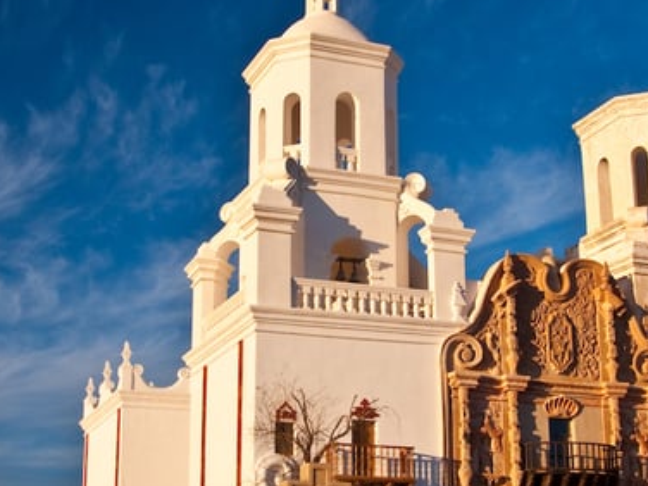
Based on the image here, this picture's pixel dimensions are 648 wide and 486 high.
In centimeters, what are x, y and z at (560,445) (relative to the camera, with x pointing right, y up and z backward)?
(542, -463, -2990)

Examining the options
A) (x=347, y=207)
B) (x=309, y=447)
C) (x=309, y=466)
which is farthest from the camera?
(x=347, y=207)

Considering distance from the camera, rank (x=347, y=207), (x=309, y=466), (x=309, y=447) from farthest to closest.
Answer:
(x=347, y=207), (x=309, y=447), (x=309, y=466)

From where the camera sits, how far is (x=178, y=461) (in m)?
34.0

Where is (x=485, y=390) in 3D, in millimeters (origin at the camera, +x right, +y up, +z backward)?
(3634, -3324, -29504)

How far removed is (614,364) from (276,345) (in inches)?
330

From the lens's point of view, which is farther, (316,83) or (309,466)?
(316,83)

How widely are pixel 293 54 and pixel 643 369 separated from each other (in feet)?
38.5

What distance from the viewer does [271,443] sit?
2749 centimetres

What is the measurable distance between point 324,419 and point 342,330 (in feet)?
6.74

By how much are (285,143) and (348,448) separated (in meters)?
9.22

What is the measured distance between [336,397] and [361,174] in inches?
262

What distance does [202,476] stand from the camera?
1218 inches

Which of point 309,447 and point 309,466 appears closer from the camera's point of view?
point 309,466

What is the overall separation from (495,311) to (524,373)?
1.58 metres

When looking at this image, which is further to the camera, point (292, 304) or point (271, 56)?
point (271, 56)

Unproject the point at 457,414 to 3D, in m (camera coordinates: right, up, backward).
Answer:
(2.96, -3.80, -28.98)

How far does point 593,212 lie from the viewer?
36.8 metres

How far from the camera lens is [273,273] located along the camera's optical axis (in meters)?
28.5

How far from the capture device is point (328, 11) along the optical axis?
35721 millimetres

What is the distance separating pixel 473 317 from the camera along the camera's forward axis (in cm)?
3000

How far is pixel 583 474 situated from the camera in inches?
1139

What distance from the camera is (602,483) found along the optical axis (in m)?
29.5
